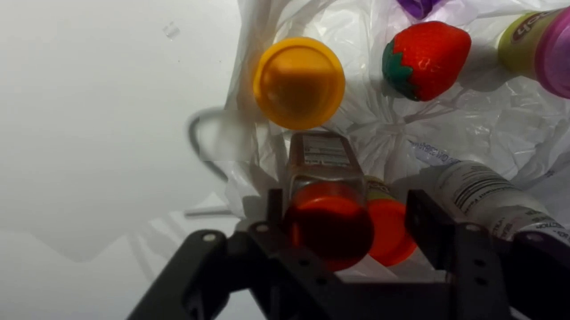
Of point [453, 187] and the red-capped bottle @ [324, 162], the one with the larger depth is point [453, 187].
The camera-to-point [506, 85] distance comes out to 0.22 m.
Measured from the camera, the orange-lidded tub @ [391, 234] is 0.21 m away.
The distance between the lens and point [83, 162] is 0.27 m.
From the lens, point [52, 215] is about 0.29 m away.
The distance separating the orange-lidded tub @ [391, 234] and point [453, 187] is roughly 0.06 m.
